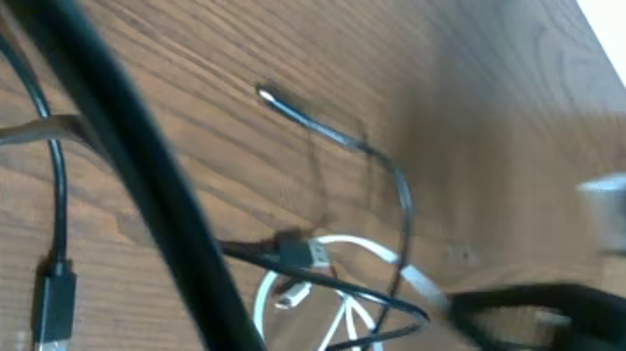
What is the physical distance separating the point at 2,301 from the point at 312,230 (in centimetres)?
18.1

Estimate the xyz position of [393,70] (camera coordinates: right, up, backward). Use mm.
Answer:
(54, 71, -389)

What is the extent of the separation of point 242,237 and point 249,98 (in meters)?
0.07

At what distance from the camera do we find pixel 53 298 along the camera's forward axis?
0.734 feet

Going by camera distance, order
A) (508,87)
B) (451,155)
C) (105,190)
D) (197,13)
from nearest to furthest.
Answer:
(105,190)
(197,13)
(451,155)
(508,87)

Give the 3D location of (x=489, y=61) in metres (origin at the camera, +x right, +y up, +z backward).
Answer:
(0.151, 0.098, -0.495)

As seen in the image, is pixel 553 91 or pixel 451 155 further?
pixel 553 91

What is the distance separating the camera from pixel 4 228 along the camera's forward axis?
0.21 m

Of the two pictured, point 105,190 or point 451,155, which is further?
point 451,155

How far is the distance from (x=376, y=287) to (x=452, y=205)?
0.12 meters

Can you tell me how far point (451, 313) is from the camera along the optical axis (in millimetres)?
331

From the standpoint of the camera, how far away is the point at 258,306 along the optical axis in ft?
1.05

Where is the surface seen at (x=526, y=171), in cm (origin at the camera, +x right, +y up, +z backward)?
(22.0, 0.4, -59.9)

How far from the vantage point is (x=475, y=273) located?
0.54 metres

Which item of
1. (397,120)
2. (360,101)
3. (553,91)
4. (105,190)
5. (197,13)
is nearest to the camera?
(105,190)

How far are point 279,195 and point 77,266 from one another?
0.399 feet

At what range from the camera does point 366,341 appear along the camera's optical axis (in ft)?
1.34

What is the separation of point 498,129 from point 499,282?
165 millimetres

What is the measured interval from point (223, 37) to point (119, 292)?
0.13 m

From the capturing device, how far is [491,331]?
0.31 metres

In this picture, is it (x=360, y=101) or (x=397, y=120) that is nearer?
(x=360, y=101)

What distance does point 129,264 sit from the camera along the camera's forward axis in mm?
252

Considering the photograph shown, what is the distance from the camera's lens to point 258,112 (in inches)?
11.80
